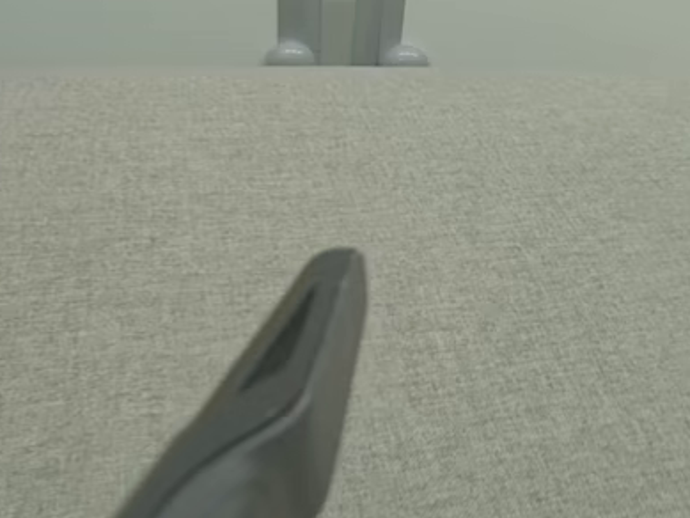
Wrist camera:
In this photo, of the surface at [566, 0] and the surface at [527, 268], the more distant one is the surface at [566, 0].
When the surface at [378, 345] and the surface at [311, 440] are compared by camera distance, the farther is the surface at [378, 345].
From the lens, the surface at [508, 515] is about 197 mm away.
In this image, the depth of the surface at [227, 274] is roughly 258 mm.
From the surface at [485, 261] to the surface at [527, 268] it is 14 mm.
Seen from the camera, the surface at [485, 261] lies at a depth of 268 mm.
